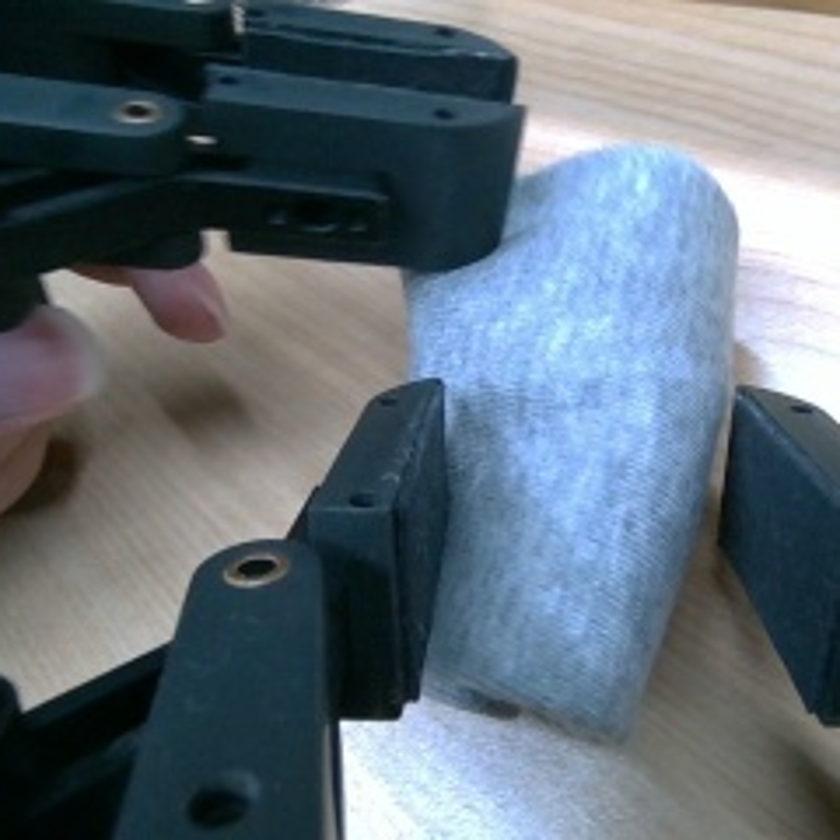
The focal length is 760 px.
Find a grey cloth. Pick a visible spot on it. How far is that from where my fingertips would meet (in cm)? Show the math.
Where the fingertips would meet: pixel (583, 478), depth ≈ 11.2 cm
Grey cloth: pixel (572, 330), depth ≈ 8.9 cm
Forward = object depth - fingertip depth = 8.9 - 11.2 = -2.3 cm
Right of the fingertips ≈ -0.3 cm
Down from the fingertips ≈ -1.9 cm
Straight-line distance = √(forward² + right² + down²) = √((-2.3)² + (-0.3)² + (-1.9)²) = 3.0 cm
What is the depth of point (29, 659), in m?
0.151
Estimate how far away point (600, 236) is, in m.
0.093
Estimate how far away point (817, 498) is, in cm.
7.4
